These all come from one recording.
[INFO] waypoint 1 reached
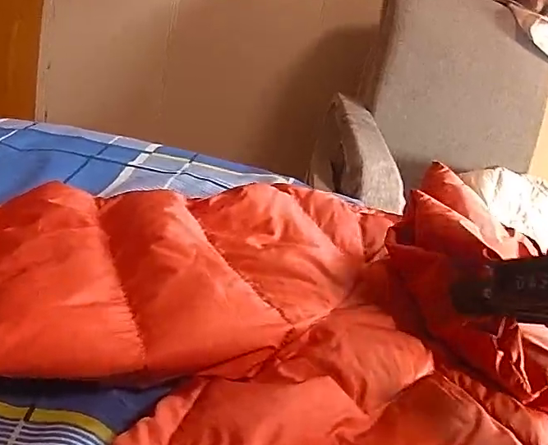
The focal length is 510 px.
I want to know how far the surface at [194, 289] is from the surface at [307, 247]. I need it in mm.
90
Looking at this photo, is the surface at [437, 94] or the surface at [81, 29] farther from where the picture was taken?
surface at [81, 29]
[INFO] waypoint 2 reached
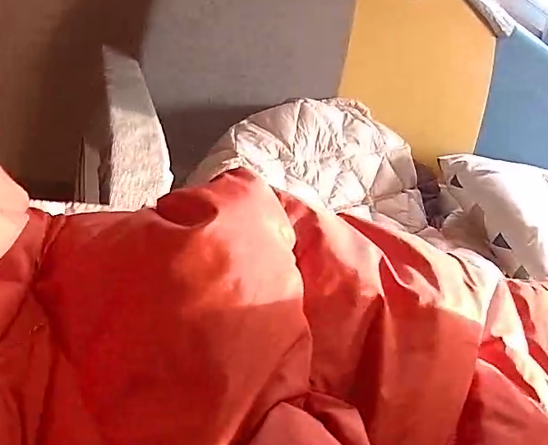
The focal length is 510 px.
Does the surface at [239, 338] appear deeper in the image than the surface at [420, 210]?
No.
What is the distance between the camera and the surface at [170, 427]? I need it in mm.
90
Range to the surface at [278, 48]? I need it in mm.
905
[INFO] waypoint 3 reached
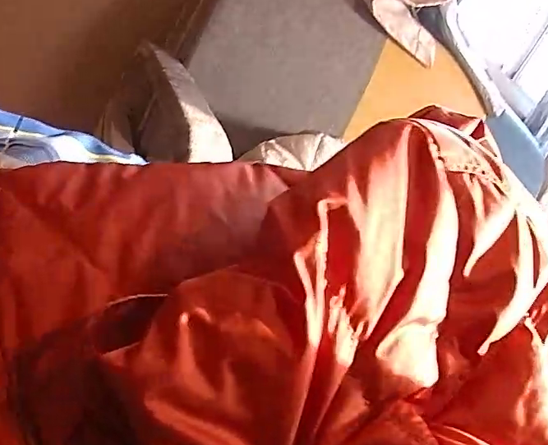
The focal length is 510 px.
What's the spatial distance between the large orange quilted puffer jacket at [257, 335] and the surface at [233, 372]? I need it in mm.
9
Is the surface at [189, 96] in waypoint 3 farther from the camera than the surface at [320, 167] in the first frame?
No.
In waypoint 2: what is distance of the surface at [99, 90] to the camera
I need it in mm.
695
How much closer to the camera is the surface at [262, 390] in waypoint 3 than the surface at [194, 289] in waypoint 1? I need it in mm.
118
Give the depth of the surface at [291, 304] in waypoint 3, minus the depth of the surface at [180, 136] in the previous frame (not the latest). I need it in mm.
-780
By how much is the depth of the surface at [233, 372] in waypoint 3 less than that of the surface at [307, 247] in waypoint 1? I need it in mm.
187
